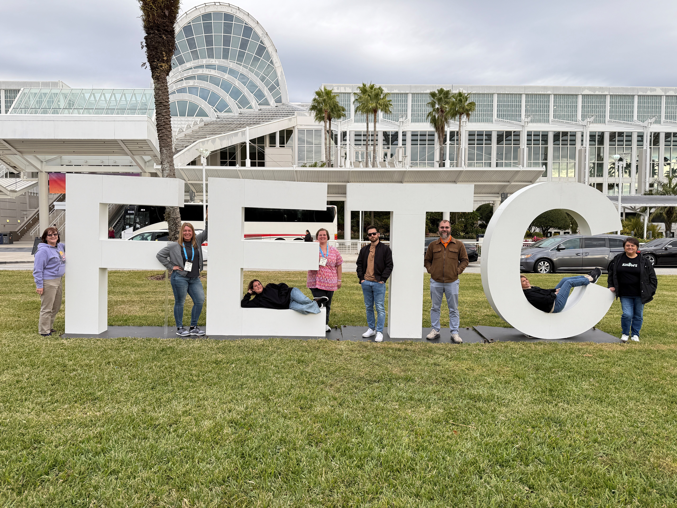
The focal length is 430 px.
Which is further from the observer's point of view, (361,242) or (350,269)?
(361,242)

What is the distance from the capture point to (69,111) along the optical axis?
1393 inches

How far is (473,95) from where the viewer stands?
4922 cm

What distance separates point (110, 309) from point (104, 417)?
19.1 ft

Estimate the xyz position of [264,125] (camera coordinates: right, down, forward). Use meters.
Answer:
(-6.81, -11.71, 39.38)

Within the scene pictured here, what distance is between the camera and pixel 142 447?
11.0ft

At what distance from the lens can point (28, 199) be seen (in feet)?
135

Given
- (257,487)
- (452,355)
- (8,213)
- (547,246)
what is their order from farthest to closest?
(8,213) → (547,246) → (452,355) → (257,487)

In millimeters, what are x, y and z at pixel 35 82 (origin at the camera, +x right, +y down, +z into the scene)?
(-38603, -21765, 54812)

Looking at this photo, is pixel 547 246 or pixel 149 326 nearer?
pixel 149 326

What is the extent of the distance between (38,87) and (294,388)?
1798 inches

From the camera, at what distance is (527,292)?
23.9 ft

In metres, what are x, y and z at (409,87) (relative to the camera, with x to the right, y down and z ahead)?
(8.16, -19.03, 49.19)

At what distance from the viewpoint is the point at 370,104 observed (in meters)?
34.7

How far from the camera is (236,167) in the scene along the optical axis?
3045 centimetres

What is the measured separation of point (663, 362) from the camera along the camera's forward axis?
5664mm

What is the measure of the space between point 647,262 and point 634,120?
5439 cm

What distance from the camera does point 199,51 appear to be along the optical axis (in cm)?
5372

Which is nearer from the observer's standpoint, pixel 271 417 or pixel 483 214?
pixel 271 417

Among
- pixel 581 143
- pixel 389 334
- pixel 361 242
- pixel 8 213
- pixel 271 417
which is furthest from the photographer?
pixel 581 143

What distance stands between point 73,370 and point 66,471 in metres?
2.41

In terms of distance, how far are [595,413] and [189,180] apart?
32.1 meters

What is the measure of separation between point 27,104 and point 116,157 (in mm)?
10454
